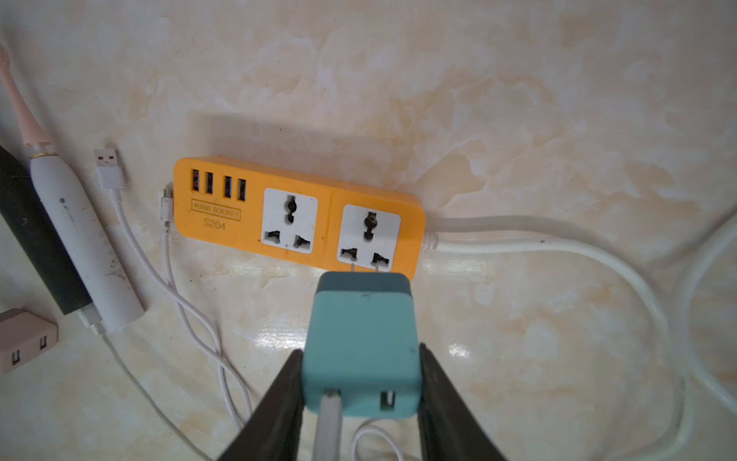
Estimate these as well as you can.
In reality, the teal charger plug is 1.5in wide.
